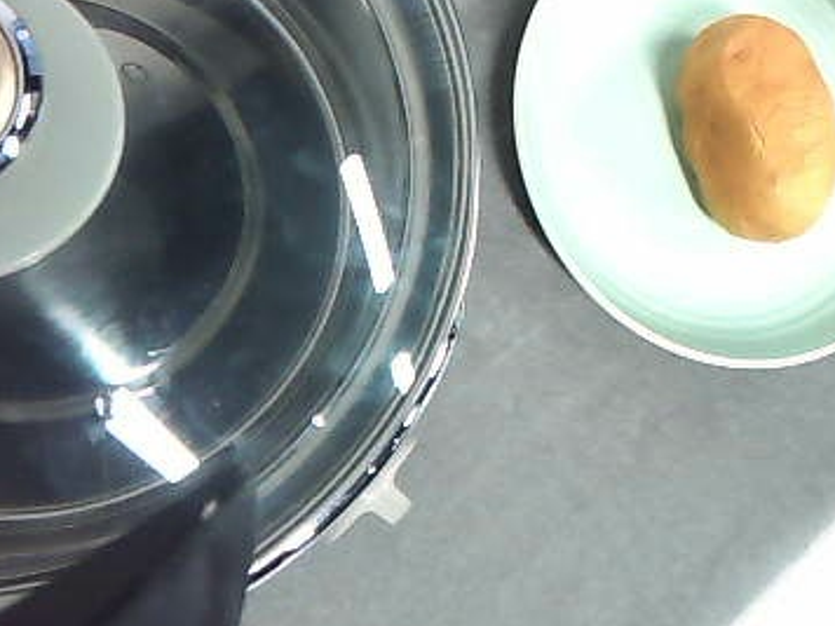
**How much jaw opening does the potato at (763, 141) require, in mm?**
63 mm

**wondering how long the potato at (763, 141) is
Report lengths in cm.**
9.4 cm

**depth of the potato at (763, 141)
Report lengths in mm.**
421 mm

